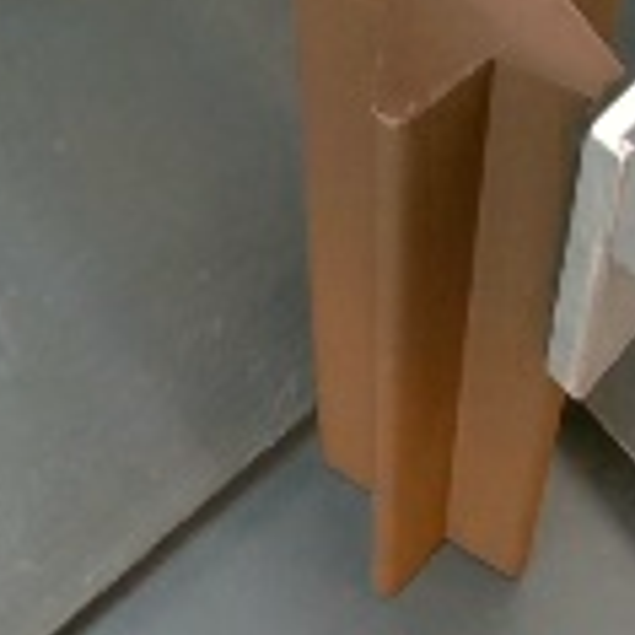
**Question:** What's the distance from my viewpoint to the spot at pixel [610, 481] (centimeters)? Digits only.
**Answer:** 20.1

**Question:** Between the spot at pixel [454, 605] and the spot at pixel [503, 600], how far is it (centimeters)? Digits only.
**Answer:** 1.1

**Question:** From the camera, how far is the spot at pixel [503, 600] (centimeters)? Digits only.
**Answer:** 18.7

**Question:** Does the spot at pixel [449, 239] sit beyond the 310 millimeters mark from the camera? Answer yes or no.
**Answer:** no

